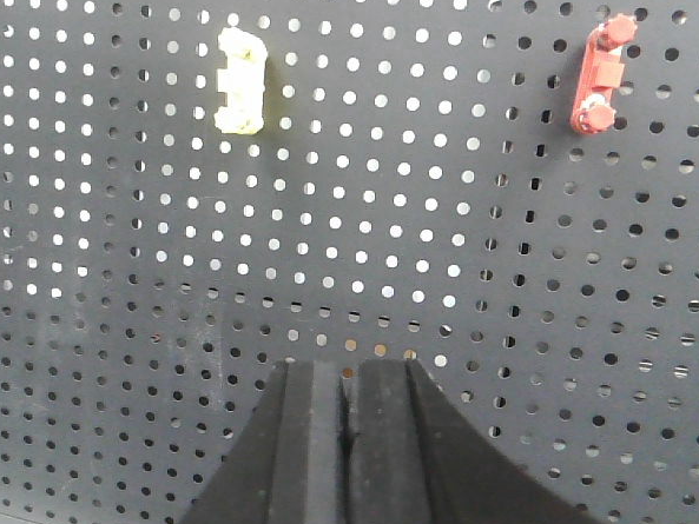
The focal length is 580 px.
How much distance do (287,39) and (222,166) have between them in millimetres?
76

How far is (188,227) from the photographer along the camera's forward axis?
32.9cm

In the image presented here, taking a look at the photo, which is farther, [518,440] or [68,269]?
[68,269]

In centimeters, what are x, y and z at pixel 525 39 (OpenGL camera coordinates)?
(8.5, 10.8, -28.4)

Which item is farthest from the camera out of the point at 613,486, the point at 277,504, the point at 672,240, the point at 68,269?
the point at 68,269

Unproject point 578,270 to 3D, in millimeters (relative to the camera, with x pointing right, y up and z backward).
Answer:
(114, -4, -293)

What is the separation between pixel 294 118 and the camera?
307mm

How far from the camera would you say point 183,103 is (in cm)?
31.7

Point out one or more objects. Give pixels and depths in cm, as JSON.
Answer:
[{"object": "yellow switch", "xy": [241, 79], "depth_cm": 27.9}, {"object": "red switch", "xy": [601, 73], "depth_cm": 24.4}]

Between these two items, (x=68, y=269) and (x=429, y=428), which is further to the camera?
(x=68, y=269)

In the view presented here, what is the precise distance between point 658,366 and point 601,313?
1.48 inches

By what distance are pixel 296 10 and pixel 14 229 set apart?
21.0 centimetres

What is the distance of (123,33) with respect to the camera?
316 mm

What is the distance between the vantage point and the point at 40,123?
13.14 inches

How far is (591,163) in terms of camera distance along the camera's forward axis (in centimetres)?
28.3

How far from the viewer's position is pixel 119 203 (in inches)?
13.12

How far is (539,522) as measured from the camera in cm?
6.5

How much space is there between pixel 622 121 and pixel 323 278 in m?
0.168
